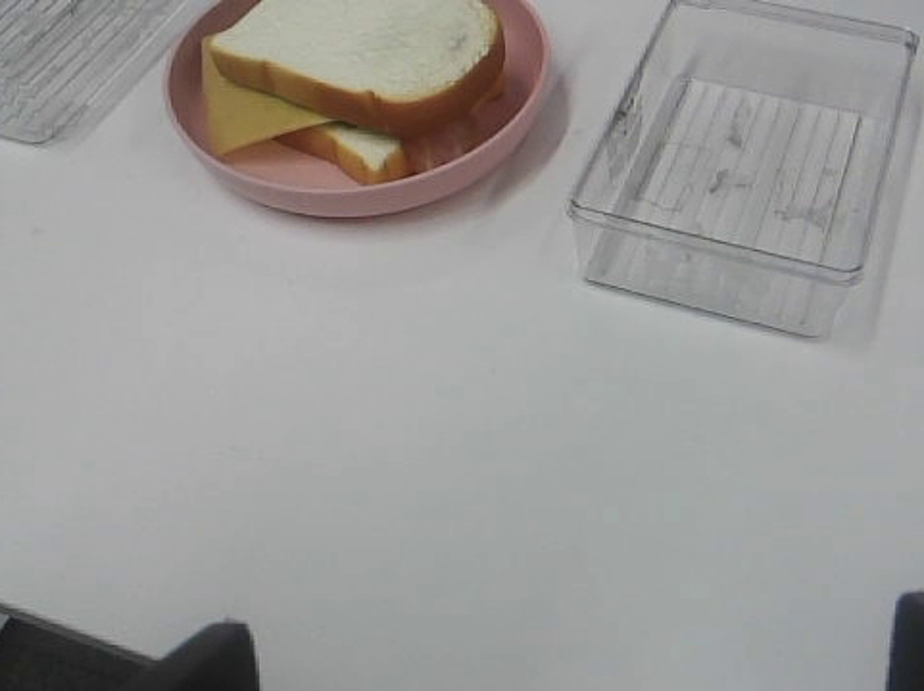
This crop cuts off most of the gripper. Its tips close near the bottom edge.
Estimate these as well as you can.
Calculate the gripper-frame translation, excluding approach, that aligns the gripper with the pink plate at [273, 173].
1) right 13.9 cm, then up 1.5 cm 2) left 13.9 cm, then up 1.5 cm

2)

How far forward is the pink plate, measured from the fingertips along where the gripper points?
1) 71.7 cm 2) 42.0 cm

2)

